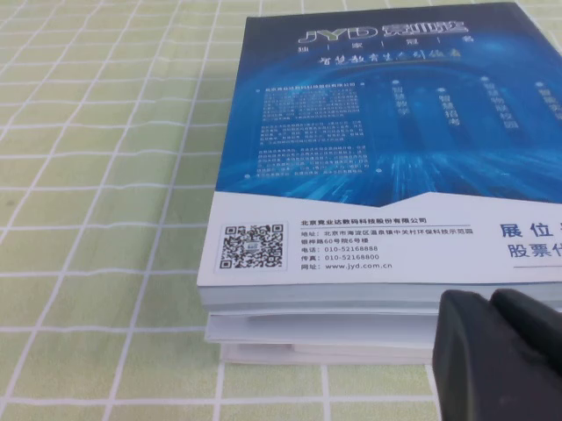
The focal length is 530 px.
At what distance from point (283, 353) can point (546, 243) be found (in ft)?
0.42

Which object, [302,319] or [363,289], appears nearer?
[363,289]

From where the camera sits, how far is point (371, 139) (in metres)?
0.30

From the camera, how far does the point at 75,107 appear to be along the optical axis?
470 mm

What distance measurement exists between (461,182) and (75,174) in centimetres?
27.2

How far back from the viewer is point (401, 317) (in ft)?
0.81

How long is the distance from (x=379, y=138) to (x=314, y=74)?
3.50 inches

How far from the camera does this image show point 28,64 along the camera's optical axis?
1.785ft

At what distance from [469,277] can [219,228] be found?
11.1 cm

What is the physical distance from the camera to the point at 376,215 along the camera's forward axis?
24.9cm

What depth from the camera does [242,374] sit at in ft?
0.84

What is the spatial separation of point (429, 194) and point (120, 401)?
176 mm

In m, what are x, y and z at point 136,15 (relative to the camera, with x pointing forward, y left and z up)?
(0.632, 0.163, 0.239)

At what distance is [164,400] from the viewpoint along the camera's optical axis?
0.819ft

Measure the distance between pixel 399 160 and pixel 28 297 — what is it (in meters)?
0.22

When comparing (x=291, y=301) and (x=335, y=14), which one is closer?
(x=291, y=301)

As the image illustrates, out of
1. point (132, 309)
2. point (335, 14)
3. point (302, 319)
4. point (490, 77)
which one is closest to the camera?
point (302, 319)

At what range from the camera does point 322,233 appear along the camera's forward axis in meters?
0.24

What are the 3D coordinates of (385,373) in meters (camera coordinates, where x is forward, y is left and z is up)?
(0.254, -0.052, -0.074)

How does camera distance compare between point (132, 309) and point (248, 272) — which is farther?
point (132, 309)

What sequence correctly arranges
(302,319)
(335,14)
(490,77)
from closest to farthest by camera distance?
(302,319) < (490,77) < (335,14)

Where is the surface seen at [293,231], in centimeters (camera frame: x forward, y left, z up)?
(24.4, -0.8, -0.6)

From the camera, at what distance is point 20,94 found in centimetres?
49.5
